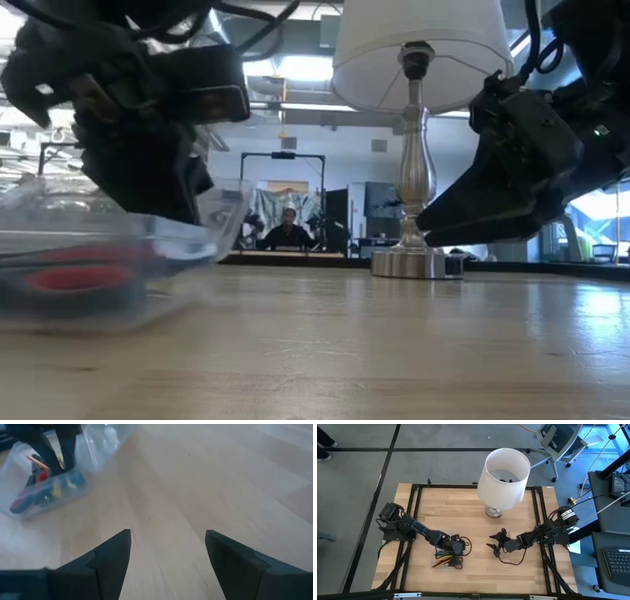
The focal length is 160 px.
Self-check: in my camera frame, up or down to aim at the box @ (x=46, y=488)?
up
What's the range from the camera to the box @ (x=46, y=488) (mm)? Digits only.
214
Does the box @ (x=46, y=488) lie left or right of the jaws?
left
